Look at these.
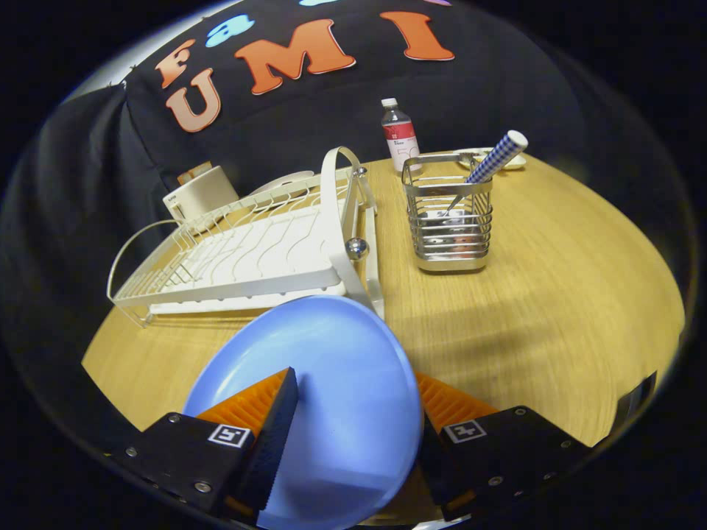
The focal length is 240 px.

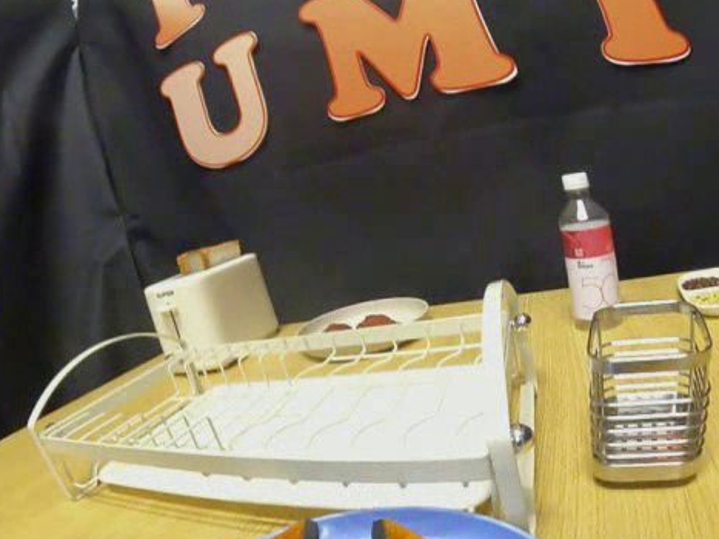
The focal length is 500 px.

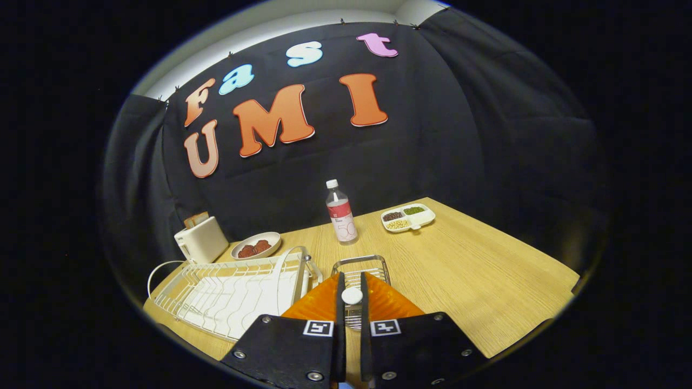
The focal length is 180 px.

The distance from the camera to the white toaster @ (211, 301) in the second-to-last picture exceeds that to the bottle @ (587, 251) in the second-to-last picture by 7.9 inches.
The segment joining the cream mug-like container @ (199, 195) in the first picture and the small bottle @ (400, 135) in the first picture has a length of 19.8 inches.
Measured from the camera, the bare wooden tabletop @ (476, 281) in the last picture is 8.2 inches away.
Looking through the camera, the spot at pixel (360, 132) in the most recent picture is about 24.6 inches away.
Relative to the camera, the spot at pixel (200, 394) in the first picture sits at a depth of 5.3 inches.
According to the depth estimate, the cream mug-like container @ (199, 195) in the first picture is 19.9 inches from the camera.
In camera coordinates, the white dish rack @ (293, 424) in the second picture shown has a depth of 17.8 inches.
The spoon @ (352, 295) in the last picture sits 4.0 inches from the camera.
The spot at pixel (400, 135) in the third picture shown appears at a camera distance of 24.9 inches.
